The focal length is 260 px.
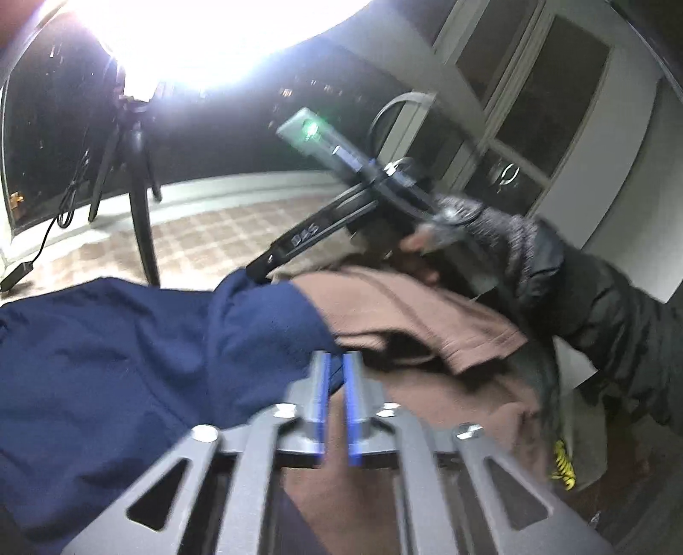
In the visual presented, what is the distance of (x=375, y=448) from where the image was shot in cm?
6.6

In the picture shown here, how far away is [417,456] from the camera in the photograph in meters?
0.056

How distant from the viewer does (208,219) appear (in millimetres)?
375

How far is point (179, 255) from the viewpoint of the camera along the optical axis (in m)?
0.301

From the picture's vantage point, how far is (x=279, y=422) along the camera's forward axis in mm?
71

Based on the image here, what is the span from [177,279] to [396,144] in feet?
2.347

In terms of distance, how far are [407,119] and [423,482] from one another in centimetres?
84.8

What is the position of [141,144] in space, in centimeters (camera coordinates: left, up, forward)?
(18.7, 13.6, 16.8)

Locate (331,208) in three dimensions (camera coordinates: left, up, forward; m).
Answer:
(0.008, 0.085, 0.274)

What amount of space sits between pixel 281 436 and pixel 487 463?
61mm

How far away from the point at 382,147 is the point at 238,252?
0.604m

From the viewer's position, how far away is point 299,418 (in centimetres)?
7.6

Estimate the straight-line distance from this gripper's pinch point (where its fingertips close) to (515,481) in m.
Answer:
0.101

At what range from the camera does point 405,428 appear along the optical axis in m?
0.068

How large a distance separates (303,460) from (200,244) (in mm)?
342

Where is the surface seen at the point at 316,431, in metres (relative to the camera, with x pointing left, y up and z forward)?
(0.007, -0.044, 0.071)

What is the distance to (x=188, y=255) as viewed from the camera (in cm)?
30.8

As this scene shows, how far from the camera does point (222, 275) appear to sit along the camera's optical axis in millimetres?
310

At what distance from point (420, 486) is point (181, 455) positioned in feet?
0.203
